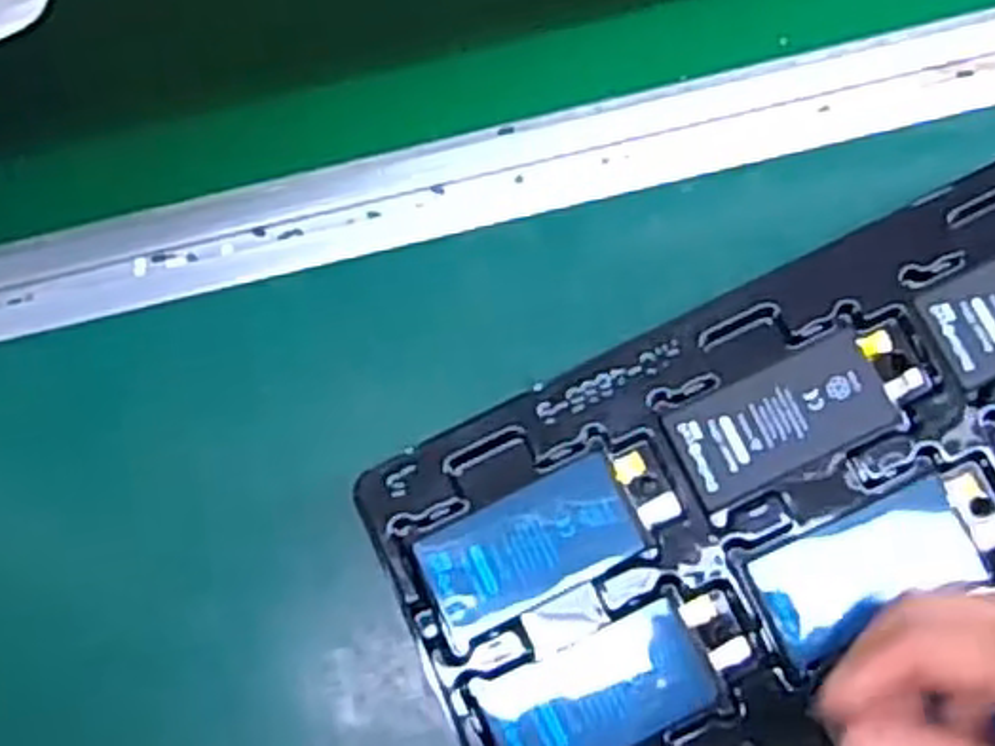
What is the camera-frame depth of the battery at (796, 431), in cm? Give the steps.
Edge pixels: (683, 466), (877, 370)
Real size parallel to the image plane ≈ 8.5 cm
Apparent size = √((877 − 683)² + (466 − 370)²) = 216 px
Focal length ≈ 1140 px
Depth = focal length × real size ÷ apparent size = 1140 × 8.5 ÷ 216 = 44.9 cm
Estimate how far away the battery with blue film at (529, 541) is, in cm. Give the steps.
Edge pixels: (433, 599), (627, 500)
Real size parallel to the image plane ≈ 8.3 cm
Apparent size = √((627 − 433)² + (599 − 500)²) = 218 px
Depth = focal length × real size ÷ apparent size = 1140 × 8.3 ÷ 218 = 43.4 cm
